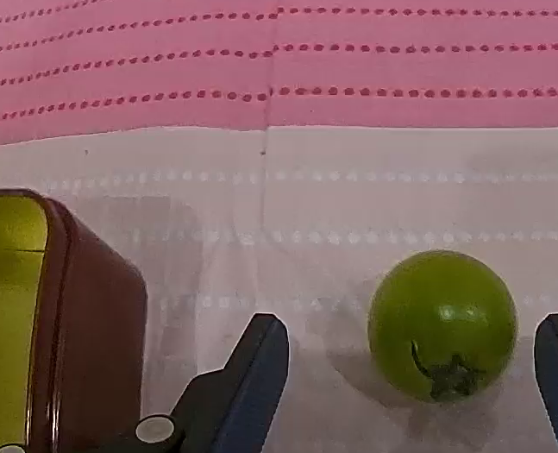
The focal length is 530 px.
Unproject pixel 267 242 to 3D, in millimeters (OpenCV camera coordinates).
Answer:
(-3, 5, 160)

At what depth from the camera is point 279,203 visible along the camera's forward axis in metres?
0.165

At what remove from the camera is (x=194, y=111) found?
0.607 feet

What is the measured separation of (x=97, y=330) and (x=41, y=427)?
0.033 metres

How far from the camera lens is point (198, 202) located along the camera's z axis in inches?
6.69

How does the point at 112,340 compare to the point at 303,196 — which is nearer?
the point at 112,340

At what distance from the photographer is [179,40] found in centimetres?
20.1

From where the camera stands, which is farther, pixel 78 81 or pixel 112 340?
pixel 78 81

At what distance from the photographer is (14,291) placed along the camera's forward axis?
6.65 inches

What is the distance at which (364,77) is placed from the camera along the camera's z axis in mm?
178

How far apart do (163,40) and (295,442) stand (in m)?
0.154

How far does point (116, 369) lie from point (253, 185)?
0.232ft

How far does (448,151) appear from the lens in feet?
0.532

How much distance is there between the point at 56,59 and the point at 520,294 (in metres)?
0.204

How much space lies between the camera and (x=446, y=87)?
0.172m

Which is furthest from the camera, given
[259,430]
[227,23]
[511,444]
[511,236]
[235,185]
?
[227,23]

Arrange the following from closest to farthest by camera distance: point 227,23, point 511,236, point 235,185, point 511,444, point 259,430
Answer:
point 259,430
point 511,444
point 511,236
point 235,185
point 227,23

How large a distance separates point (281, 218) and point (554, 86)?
105 millimetres

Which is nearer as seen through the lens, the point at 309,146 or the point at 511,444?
the point at 511,444

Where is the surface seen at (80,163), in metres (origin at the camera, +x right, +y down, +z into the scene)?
(-0.074, -0.021, 0.185)

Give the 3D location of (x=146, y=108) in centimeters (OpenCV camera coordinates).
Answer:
(-5.0, -4.2, 19.0)

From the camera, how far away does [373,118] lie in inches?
6.76

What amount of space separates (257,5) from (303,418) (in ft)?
0.505
